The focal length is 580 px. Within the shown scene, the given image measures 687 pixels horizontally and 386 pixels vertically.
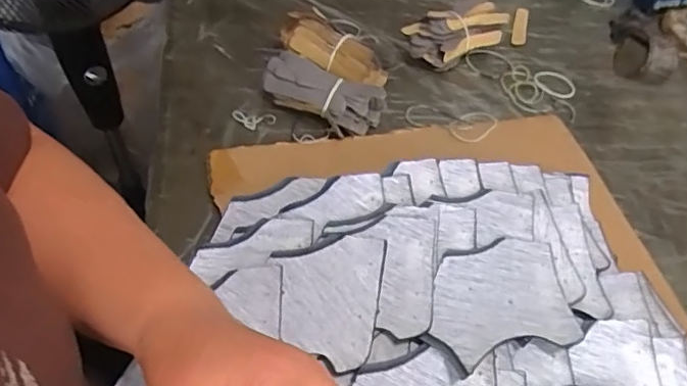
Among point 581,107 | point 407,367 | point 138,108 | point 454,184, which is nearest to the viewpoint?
point 407,367

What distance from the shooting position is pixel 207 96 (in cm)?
58.8

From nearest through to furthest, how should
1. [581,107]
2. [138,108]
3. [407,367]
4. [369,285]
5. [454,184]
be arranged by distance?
[407,367]
[369,285]
[454,184]
[581,107]
[138,108]

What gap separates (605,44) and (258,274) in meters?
0.564

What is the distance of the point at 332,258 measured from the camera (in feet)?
1.403

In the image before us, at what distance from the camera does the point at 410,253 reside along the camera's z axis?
43.2 centimetres

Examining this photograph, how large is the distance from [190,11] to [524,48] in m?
0.405

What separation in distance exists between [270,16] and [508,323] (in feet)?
1.539

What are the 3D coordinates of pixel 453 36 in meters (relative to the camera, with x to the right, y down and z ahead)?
(0.121, -0.172, 0.633)

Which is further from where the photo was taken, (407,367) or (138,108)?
(138,108)

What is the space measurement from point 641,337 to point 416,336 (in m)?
0.152

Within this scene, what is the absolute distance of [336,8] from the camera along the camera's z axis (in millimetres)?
718

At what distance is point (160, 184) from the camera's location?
50.0cm

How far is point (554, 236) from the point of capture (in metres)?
0.461

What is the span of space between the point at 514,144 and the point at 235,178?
0.271 m

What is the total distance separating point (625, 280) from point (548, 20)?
0.431 m

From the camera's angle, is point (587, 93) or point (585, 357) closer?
point (585, 357)

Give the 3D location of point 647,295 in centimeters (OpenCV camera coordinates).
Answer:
(23.3, 7.9, 44.1)

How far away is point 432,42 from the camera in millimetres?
634

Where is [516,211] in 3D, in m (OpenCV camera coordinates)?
(0.141, 0.015, 0.472)

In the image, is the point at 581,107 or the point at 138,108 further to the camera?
the point at 138,108

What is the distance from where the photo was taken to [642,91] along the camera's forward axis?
68.3cm

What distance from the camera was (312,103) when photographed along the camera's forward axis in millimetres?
566
